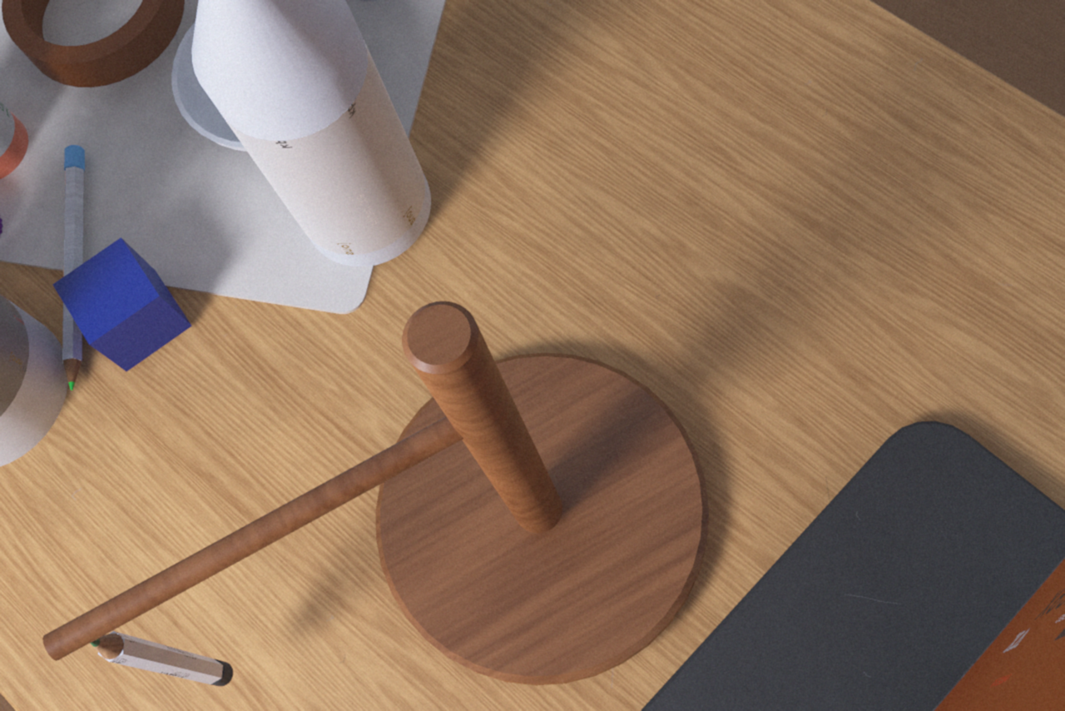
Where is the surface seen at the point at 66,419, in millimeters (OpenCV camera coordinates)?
(-242, 33, 629)

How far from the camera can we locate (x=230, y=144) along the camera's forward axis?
63.0 centimetres

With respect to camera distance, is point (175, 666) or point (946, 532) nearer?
point (175, 666)

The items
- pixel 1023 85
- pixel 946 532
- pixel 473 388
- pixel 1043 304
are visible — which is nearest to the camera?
pixel 473 388

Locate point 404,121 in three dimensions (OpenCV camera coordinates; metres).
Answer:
(-0.070, -0.128, 0.661)

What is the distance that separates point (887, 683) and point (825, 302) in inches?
7.23

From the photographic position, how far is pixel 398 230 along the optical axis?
61.3 cm

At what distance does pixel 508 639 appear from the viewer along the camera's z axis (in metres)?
0.547

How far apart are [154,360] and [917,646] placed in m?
0.401

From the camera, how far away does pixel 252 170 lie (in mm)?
663

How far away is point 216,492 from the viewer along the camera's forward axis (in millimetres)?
605

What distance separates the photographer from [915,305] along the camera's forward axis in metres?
0.590

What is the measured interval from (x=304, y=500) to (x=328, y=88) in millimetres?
178

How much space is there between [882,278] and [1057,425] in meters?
0.106

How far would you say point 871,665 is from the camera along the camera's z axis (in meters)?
0.527

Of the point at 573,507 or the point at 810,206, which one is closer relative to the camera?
the point at 573,507

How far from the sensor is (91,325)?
1.956ft

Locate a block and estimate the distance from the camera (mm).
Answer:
(121, 305), 598 mm
